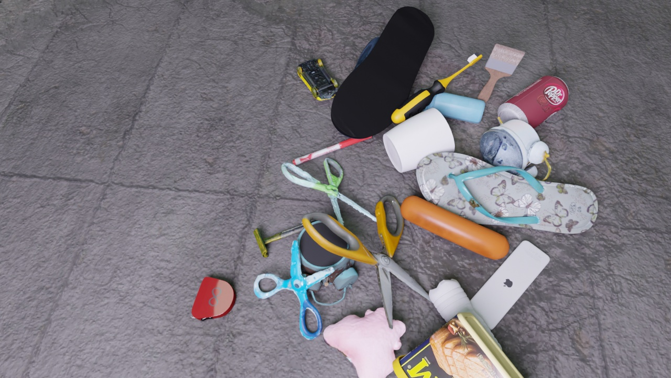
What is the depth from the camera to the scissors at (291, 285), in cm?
65.0
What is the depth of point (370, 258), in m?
0.650
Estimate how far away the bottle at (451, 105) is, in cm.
82.8
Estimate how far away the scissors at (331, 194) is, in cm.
72.3
